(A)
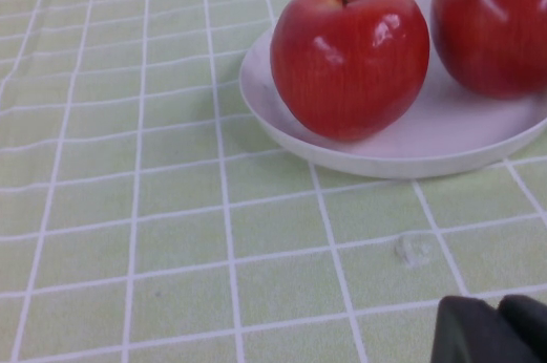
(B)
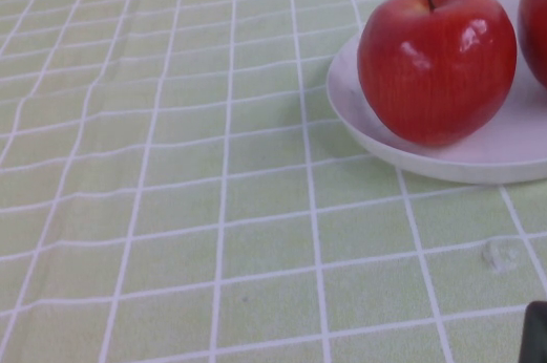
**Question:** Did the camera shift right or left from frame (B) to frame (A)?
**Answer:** right

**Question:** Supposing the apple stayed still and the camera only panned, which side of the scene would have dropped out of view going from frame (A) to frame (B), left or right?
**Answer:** right

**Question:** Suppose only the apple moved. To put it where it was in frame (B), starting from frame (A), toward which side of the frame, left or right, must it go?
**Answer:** right

